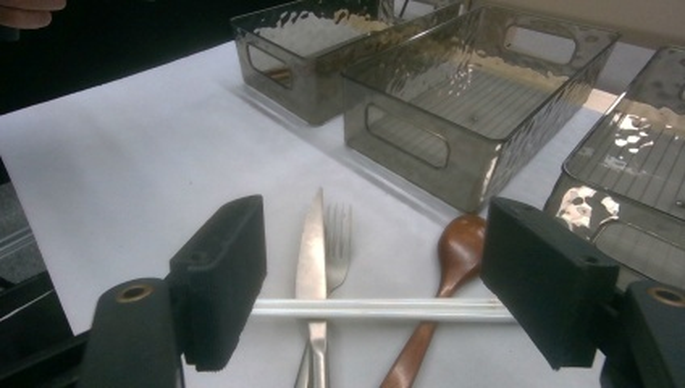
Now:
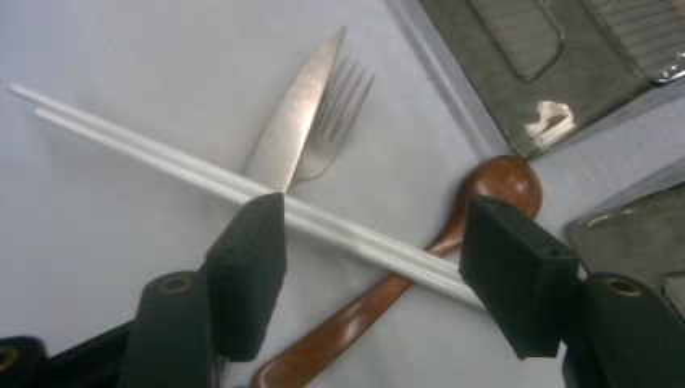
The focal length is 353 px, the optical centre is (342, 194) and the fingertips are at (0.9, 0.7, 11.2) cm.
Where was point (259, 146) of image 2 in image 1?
[297, 277]
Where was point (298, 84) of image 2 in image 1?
[306, 231]
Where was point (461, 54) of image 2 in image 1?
[400, 170]
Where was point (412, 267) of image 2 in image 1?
[433, 311]
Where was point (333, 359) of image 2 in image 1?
out of view
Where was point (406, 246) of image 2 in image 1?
[422, 299]
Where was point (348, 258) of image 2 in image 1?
[387, 325]
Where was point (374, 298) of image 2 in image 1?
[414, 342]
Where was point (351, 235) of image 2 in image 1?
[380, 305]
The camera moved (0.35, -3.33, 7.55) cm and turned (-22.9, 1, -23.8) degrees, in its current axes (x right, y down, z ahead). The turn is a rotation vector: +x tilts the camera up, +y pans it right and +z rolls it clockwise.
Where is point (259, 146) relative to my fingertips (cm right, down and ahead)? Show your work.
In image 1: (297, 277)
Lens distortion: small
Corrected for the turn = (297, 277) rotated by (22.9, -1, 23.8) degrees = (290, 111)
Shift in y = 111 − 146 = -35 px
Pixels from centre = 111 − 194 = -83 px
Depth = (focal length × move down − pixels from centre × move ahead) / shift = (353 × (-3.33) − (-83) × 7.55) / (-35) = (-1175.49 − (-626.65)) / (-35) = -548.84 / (-35) = 15.7 cm
Right of the camera = (x − centre x) × depth / focal length = (259 − 342) × 15.7 / 353 = -3.7 cm
Down from the camera = (y − centre y) × depth / focal length = (146 − 194) × 15.7 / 353 = -2.1 cm
Offset = (right, down, depth) − fingertips = (-3.7, -2.1, 15.7) − (0.9, 0.7, 11.2) = (-4.6, -2.8, 4.5) cm
If I closed now, would that point be between the fingertips? no
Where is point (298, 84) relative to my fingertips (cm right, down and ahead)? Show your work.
In image 1: (306, 231)
Lens distortion: small
Corrected for the turn = (306, 231) rotated by (22.9, -1, 23.8) degrees = (316, 70)
Shift in x = 316 − 298 = 18 px
Pixels from centre = 316 − 342 = -26 px
Depth = (focal length × move right − pixels from centre × move ahead) / shift = (353 × 0.35 − (-26) × 7.55) / 18 = (123.55 − (-196.3)) / 18 = 319.85 / 18 = 17.8 cm
Right of the camera = (x − centre x) × depth / focal length = (298 − 342) × 17.8 / 353 = -2.2 cm
Down from the camera = (y − centre y) × depth / focal length = (84 − 194) × 17.8 / 353 = -5.5 cm
Offset = (right, down, depth) − fingertips = (-2.2, -5.5, 17.8) − (0.9, 0.7, 11.2) = (-3.1, -6.2, 6.6) cm
If I closed now, would that point be between the fingertips? no
